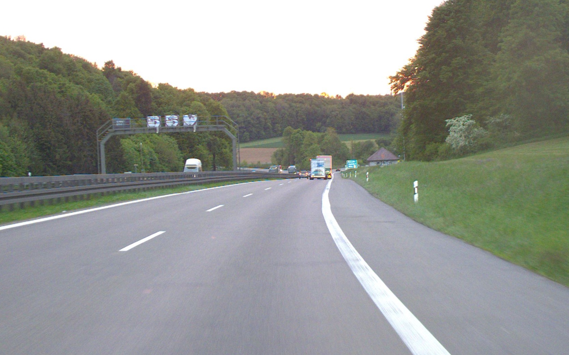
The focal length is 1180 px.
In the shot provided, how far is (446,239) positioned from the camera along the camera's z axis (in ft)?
82.7

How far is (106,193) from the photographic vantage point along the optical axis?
156 ft

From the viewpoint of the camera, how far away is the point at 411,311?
12.6 m

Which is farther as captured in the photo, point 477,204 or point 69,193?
point 69,193

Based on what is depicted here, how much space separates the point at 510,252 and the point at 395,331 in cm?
982

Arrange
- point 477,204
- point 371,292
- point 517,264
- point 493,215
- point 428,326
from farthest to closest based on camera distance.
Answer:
point 477,204
point 493,215
point 517,264
point 371,292
point 428,326

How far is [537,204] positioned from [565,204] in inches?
93.7

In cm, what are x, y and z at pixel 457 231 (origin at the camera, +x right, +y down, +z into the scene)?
(389, 121, 2654)

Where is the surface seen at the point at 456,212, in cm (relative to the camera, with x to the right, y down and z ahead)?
(461, 93, 3165)

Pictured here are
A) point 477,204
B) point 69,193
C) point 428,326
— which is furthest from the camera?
point 69,193

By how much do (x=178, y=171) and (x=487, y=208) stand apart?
40121 mm

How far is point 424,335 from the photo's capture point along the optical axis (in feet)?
35.4

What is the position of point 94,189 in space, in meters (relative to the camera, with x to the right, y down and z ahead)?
(-6.99, 0.44, 43.18)

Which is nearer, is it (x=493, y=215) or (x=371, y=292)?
(x=371, y=292)

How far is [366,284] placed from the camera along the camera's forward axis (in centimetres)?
1536

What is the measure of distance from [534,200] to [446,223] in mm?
2256

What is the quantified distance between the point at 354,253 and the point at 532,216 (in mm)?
5636

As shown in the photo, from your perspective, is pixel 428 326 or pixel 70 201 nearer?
pixel 428 326

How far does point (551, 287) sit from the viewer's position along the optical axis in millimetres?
15220

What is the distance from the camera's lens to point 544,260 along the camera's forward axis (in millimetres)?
17958

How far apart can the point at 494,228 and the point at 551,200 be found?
10.4 feet

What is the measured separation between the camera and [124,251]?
812 inches

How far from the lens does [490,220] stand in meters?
25.4
